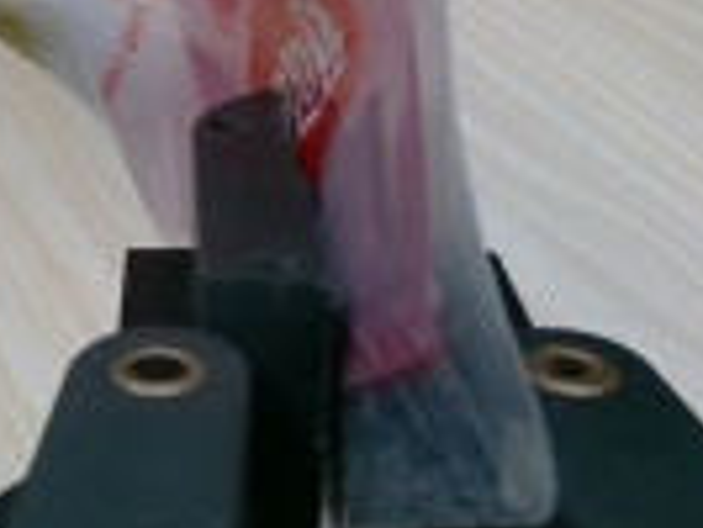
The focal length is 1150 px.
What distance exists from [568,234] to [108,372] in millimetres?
266

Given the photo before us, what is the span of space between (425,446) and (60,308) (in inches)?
10.12

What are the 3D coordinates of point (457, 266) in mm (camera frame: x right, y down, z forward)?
(7, 0, 76)

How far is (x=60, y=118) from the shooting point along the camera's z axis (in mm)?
365

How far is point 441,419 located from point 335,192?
0.076ft

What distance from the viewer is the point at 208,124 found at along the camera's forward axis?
110 mm

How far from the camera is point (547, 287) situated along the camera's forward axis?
0.32 metres

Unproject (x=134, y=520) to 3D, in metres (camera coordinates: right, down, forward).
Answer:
(-0.012, 0.013, 0.062)

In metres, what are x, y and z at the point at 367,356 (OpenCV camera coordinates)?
(0.001, 0.006, 0.082)

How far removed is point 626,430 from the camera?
74mm

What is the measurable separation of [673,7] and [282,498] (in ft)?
1.10

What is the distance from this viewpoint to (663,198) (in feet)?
1.10

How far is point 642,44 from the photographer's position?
0.38 metres

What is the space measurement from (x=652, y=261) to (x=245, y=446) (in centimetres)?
26.8

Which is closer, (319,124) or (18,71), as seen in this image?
(319,124)

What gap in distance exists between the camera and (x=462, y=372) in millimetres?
75

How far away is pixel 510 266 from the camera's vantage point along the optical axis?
32.3 cm

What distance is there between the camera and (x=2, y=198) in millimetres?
345

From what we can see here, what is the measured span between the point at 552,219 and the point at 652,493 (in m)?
0.27
